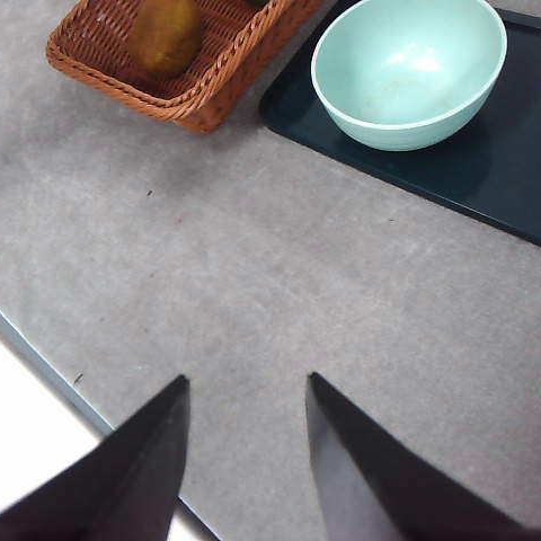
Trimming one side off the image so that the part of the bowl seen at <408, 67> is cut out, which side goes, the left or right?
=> Right
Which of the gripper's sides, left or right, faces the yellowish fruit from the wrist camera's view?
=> Left
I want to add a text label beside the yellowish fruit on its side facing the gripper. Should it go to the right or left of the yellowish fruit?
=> Right
